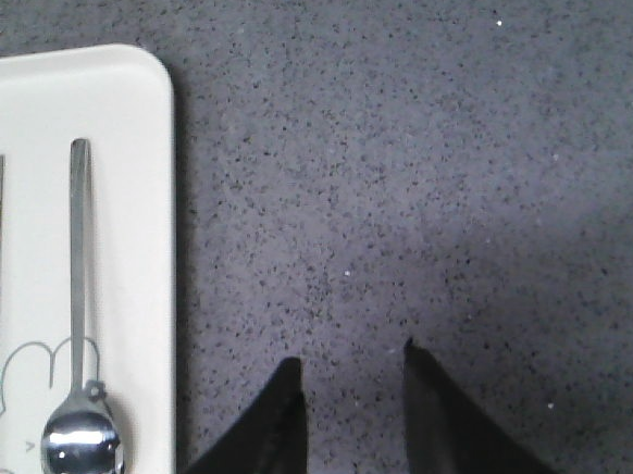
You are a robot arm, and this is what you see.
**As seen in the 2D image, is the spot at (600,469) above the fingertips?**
No.

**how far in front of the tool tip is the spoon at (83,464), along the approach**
3.4 inches.

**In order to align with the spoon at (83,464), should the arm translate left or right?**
Left, I think.

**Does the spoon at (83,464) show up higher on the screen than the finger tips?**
No.

